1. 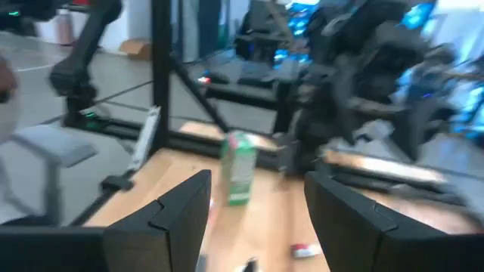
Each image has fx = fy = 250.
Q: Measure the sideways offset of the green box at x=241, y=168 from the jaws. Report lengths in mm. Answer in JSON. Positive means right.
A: {"right_mm": -9}
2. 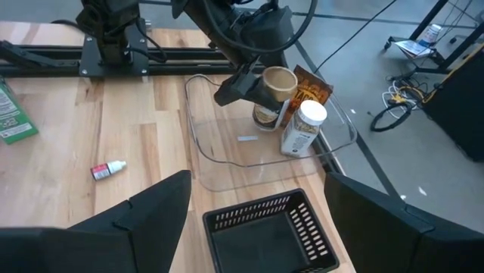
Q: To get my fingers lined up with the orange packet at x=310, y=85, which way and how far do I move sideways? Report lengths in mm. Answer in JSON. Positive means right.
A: {"right_mm": 112}
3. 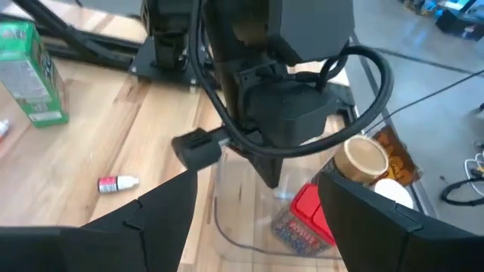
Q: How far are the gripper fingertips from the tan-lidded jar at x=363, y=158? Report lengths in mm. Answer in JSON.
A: {"answer_mm": 233}
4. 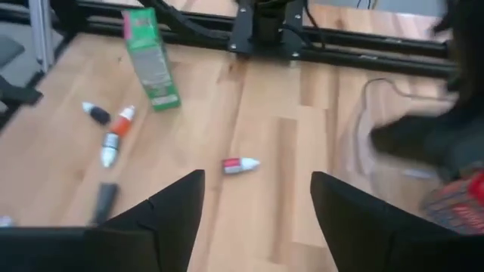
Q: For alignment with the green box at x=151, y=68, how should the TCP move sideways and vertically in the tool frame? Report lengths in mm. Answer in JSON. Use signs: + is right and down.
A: {"right_mm": -122, "down_mm": -29}
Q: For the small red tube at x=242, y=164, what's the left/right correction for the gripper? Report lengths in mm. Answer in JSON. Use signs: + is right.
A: {"right_mm": -9}
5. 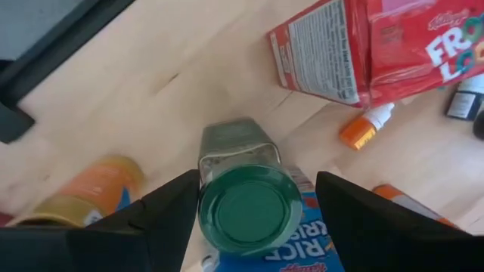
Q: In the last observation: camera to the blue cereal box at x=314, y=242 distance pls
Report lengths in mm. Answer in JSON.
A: {"answer_mm": 125}
